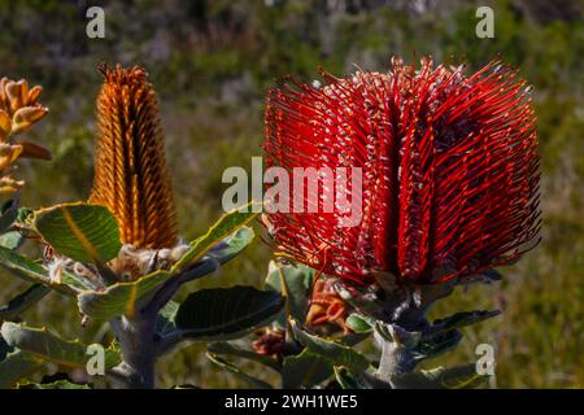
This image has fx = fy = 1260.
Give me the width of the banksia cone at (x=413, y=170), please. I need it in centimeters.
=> 10.9cm, roughly.
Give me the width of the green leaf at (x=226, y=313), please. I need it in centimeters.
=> 2.2cm, roughly.
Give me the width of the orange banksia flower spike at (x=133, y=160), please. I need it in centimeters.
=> 2.8cm, roughly.
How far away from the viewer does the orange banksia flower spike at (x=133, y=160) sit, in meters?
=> 0.503m.
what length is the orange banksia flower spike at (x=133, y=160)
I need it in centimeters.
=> 7.5cm.
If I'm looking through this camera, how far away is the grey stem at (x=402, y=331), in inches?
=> It's about 19.5in away.
